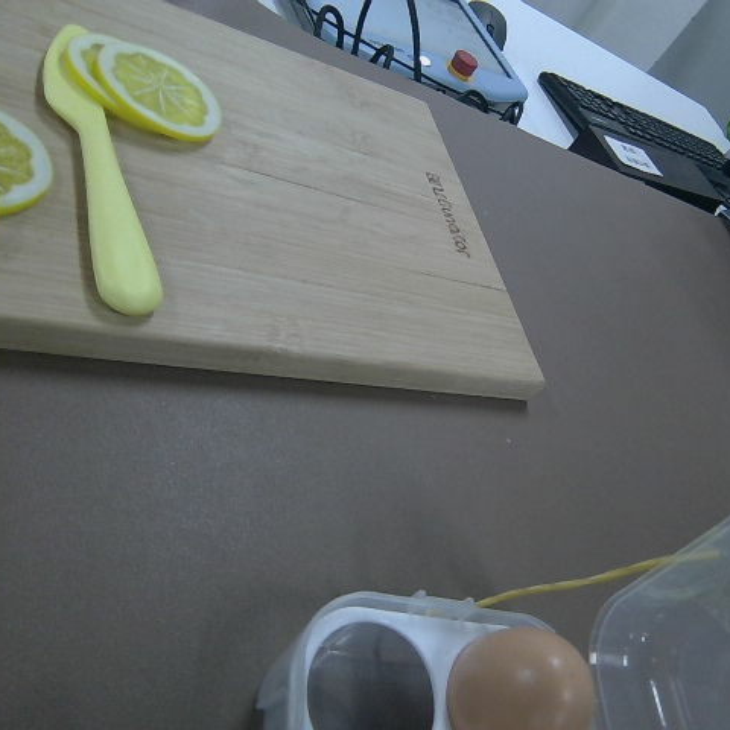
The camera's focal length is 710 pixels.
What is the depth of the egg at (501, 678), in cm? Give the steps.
Physical size ≈ 4.2 cm
Edge pixels: (449, 678), (590, 678)
Apparent size = 590 − 449 = 141 px
Depth = focal length × physical size / apparent size = 710 × 4.2 / 141 = 21.1 cm
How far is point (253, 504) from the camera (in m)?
0.251
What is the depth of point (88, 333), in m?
0.240
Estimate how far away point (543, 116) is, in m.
0.939
